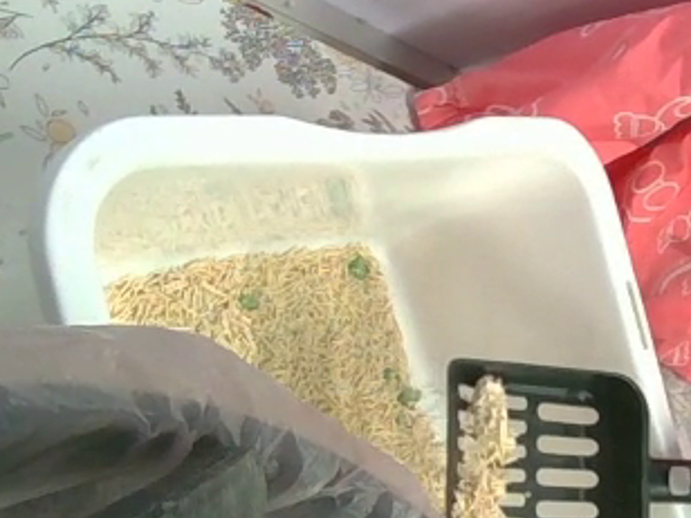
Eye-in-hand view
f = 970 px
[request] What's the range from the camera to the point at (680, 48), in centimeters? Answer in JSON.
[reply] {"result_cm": 53.2}
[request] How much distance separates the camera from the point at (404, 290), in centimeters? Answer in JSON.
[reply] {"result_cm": 57.9}
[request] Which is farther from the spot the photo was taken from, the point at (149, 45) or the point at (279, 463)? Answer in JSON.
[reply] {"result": "point at (149, 45)"}
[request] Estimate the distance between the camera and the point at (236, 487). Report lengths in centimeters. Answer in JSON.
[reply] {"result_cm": 14.1}
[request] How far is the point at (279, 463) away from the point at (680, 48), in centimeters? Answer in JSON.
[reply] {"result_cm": 44.7}
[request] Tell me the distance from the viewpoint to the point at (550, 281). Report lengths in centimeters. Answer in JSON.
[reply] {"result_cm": 51.4}
